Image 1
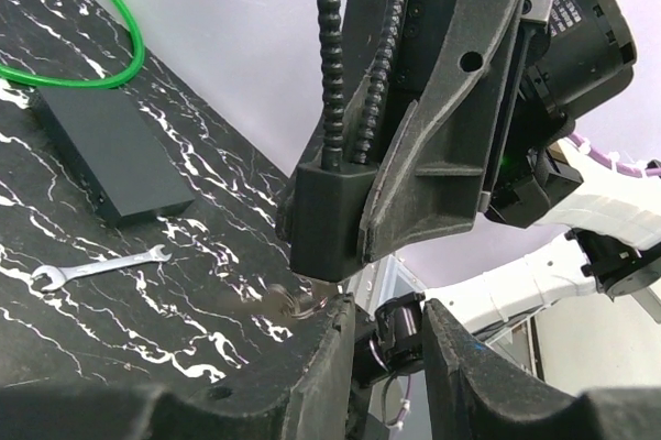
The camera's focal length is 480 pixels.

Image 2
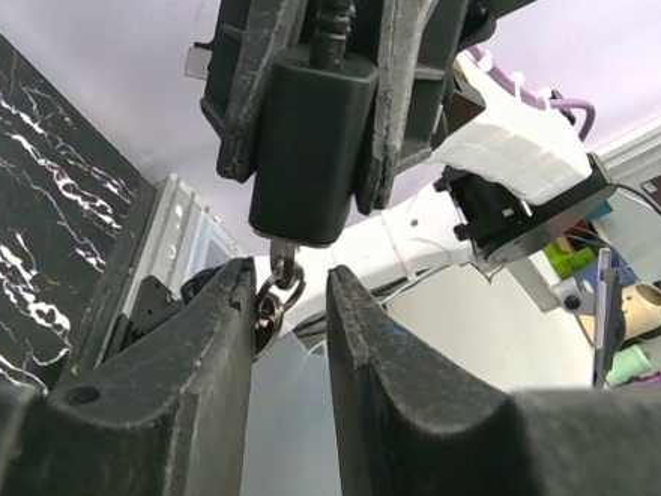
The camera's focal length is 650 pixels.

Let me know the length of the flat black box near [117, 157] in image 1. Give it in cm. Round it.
17 centimeters
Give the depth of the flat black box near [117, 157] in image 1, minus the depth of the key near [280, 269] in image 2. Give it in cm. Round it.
37 centimeters
